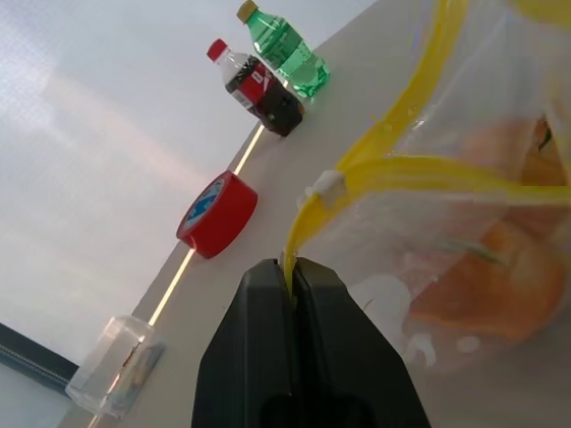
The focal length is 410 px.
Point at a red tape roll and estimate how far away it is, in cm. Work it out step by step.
Pixel: (217, 217)
Edges: (193, 248), (243, 182)
Size in pixels = sqrt((243 - 193)**2 + (248 - 182)**2) = 83 px
Physical size ~ 10.2 cm
Distance from the camera = focal length * physical size / size in pixels = 410 * 10.2 / 83 = 50.4 cm
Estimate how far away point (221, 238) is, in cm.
48.9
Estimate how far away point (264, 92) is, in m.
0.568
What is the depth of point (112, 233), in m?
0.843
